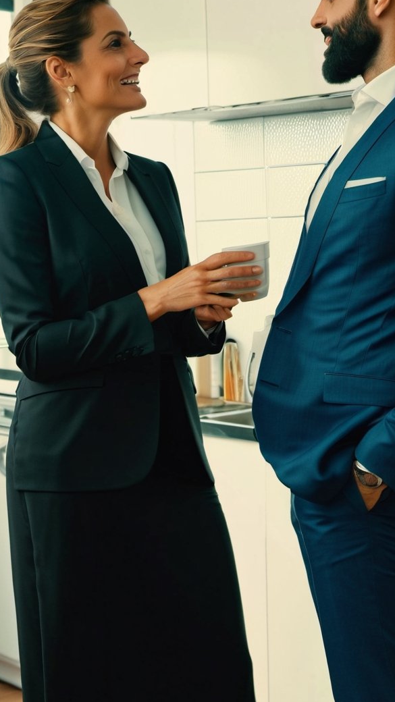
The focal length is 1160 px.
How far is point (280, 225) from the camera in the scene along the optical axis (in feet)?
10.7

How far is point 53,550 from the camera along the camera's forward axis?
1.96 metres

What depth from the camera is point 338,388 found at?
1709 mm

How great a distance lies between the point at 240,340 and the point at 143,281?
1.34 m

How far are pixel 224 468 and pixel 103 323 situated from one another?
0.89m

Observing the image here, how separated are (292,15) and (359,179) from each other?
1.11 metres

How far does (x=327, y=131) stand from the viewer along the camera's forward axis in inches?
121

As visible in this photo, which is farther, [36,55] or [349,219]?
[36,55]

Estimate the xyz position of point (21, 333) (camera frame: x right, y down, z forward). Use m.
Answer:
(-0.29, -0.03, 1.91)

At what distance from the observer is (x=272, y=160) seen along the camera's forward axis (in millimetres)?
3257

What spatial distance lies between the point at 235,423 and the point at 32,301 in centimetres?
88

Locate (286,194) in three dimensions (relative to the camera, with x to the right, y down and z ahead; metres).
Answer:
(0.25, -0.43, 3.22)

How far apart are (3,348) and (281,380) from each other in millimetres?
2293

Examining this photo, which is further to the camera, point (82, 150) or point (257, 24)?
point (257, 24)

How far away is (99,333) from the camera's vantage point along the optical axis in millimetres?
1879

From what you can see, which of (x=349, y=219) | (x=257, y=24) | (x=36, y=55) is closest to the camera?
(x=349, y=219)

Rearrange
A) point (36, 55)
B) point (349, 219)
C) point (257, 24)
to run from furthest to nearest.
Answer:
point (257, 24)
point (36, 55)
point (349, 219)

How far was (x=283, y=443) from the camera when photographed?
1.80 m

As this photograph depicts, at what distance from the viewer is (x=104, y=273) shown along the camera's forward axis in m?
1.97

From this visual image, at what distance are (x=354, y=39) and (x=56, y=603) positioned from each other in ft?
3.42

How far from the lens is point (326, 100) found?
2.77 metres

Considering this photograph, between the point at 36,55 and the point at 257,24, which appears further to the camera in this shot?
the point at 257,24

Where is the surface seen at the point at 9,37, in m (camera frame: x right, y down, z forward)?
(-0.33, -0.55, 2.07)
